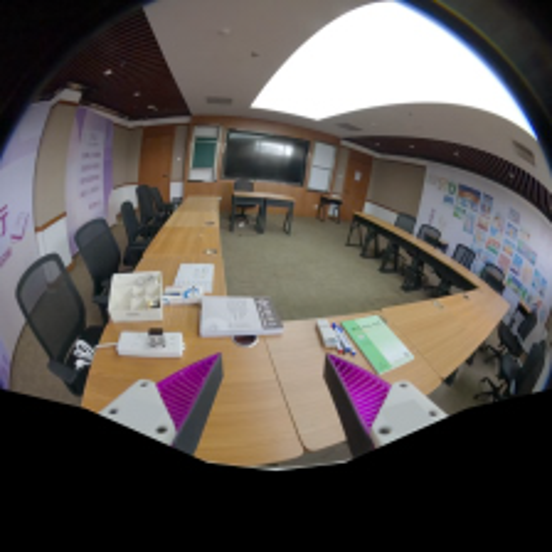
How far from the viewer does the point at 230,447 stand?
0.361 m

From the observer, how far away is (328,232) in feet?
16.922

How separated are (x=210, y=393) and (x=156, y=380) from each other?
51.7cm

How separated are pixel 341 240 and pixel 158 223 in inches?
151.13

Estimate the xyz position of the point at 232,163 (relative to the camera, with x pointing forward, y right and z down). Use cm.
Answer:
(495.6, -112.0, -286.6)

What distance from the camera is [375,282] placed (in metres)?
3.057

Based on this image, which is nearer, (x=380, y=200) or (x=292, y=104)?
(x=292, y=104)

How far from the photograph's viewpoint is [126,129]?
10.859ft

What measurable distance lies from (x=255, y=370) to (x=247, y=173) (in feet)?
18.101

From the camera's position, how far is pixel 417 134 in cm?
268.9

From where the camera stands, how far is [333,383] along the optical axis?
0.118 m

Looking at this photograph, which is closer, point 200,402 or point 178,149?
point 200,402

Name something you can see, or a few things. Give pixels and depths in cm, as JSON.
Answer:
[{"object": "green book", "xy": [375, 341], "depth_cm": 75.4}, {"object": "dark screen", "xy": [267, 156], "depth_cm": 511.9}]

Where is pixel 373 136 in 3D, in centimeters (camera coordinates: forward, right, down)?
(409.0, 239.1, -341.6)

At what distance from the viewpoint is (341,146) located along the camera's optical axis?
5.567 meters

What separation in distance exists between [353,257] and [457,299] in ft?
8.867

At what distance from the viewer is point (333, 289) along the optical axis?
267.5 cm

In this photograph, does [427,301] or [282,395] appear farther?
[427,301]
